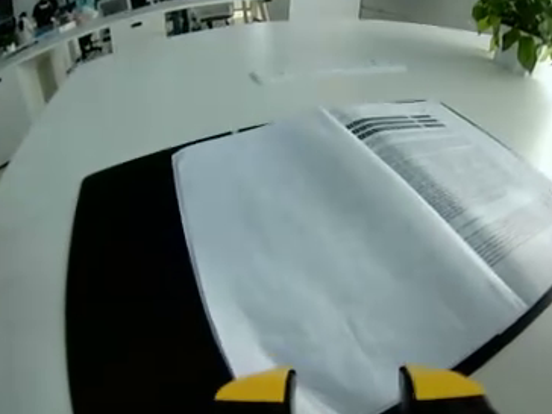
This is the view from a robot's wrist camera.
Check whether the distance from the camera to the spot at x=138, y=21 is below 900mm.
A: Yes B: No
B
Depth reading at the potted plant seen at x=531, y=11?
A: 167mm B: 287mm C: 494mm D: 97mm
C
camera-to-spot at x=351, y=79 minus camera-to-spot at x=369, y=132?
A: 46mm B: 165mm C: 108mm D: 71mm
B
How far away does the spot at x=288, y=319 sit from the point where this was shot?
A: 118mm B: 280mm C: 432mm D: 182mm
D
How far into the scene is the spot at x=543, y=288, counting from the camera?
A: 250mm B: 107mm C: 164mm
C
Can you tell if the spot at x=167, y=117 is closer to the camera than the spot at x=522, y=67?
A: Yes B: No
A
